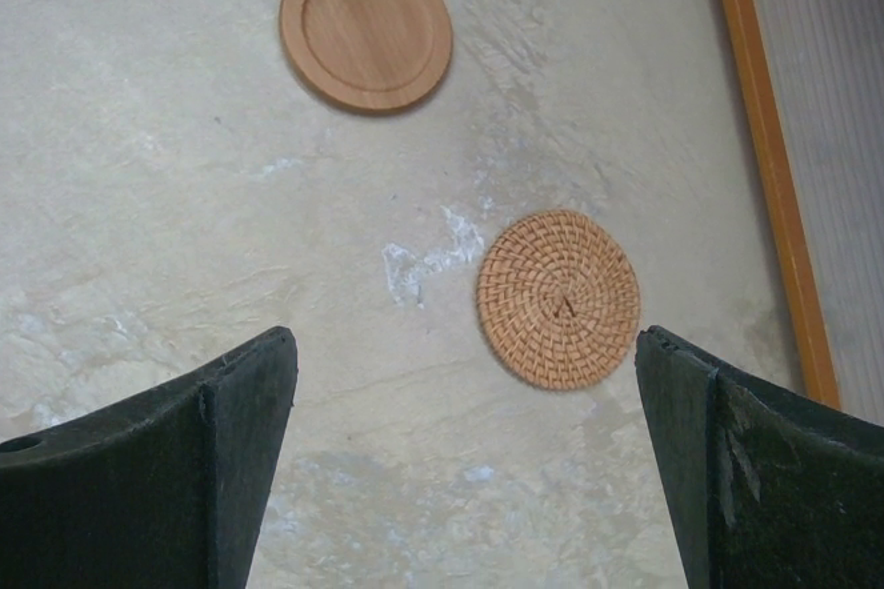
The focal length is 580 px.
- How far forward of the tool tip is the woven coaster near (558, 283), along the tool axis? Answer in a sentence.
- The approach depth from the fingertips to the woven coaster near (558, 283) is about 11.7 cm.
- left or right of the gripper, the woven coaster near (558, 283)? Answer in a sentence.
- Horizontally, the woven coaster near (558, 283) is offset from the gripper to the right.
